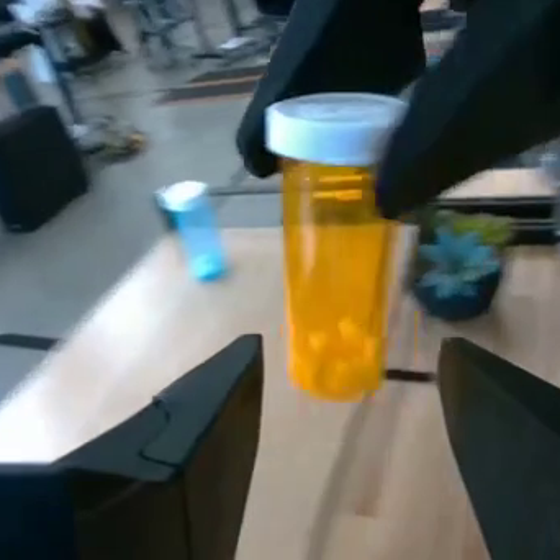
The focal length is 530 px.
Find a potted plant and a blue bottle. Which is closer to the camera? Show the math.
Potted plant: pixel (460, 248), depth ≈ 42.6 cm
Blue bottle: pixel (184, 198), depth ≈ 33.3 cm
Comparison: 33.3 < 42.6
Closer: blue bottle
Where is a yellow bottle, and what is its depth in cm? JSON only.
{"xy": [344, 256], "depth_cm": 11.8}
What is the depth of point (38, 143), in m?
3.179
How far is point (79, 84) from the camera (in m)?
4.851
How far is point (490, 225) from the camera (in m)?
0.458
